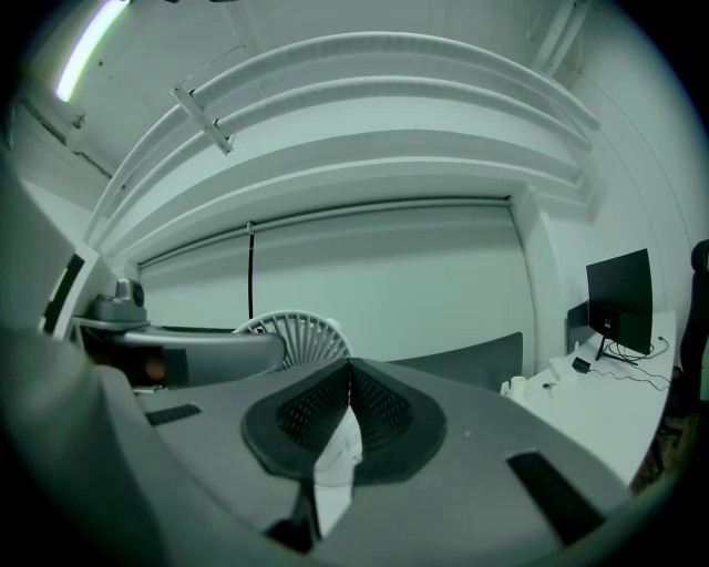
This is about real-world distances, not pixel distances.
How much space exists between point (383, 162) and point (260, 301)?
1008 millimetres

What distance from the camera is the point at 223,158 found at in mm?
735

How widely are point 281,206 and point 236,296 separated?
60.9cm

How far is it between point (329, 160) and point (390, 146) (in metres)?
0.337

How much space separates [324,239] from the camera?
91.2 centimetres

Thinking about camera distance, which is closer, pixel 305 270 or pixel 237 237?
pixel 305 270

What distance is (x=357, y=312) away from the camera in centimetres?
82.3

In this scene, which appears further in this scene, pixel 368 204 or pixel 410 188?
pixel 368 204

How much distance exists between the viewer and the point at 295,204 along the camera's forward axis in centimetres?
85.9

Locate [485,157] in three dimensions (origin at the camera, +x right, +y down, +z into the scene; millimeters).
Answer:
(799, -739, 724)

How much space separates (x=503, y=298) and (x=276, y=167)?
1.484 m

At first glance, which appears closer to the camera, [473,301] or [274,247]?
[473,301]

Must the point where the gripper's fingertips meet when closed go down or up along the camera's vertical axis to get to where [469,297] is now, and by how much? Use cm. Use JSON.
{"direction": "down", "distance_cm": 4.2}

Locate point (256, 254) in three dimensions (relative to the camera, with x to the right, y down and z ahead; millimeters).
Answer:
(-600, -155, 939)

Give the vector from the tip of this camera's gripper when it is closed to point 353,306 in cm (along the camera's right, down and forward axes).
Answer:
(0.6, 8.2, 72.4)

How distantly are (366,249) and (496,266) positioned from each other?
0.771 metres

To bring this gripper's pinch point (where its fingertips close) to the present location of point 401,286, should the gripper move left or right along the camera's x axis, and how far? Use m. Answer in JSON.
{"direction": "right", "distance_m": 0.247}

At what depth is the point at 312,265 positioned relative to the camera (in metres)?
0.890

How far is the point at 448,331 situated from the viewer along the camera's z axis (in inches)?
30.08

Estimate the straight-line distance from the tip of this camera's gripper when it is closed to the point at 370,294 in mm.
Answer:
734

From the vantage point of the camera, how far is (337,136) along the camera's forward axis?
67.3 cm

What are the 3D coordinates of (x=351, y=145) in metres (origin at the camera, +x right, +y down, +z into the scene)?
(-0.013, -0.694, 0.733)

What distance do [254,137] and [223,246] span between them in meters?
0.736

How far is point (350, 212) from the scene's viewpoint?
35.71 inches

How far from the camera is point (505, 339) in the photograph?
19.64 inches
